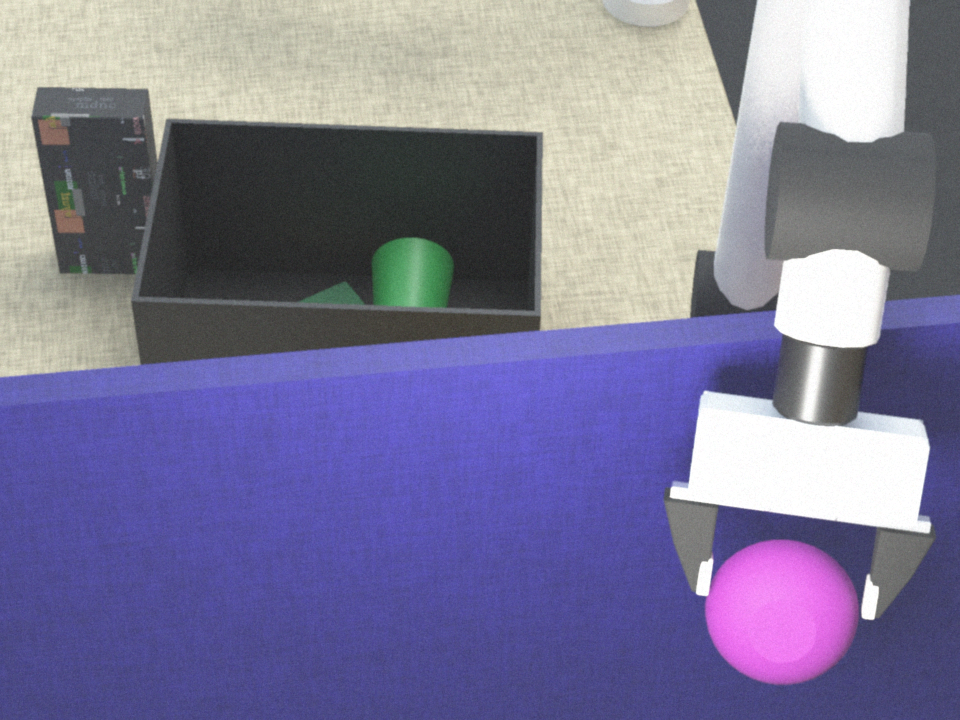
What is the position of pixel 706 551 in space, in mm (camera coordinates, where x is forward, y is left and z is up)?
(1084, -119, -100)

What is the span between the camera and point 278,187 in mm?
1693

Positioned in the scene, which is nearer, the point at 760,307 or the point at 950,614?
the point at 950,614

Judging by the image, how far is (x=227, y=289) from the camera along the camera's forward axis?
5.750 ft

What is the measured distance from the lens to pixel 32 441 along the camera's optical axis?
3.555 ft

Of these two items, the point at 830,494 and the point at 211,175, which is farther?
the point at 211,175

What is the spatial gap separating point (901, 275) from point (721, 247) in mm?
1667

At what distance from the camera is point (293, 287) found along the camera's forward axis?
5.761 feet

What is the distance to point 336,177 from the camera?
5.520 feet

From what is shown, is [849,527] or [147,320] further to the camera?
[147,320]

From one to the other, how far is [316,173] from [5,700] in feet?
1.886

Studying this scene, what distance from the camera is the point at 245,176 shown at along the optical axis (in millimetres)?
1684

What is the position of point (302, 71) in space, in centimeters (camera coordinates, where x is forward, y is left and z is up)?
(194.7, 16.7, 27.1)

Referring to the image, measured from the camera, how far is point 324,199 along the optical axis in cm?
170.1

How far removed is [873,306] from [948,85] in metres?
2.452

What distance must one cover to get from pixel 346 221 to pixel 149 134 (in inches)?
6.97

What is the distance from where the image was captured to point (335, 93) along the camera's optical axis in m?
1.927
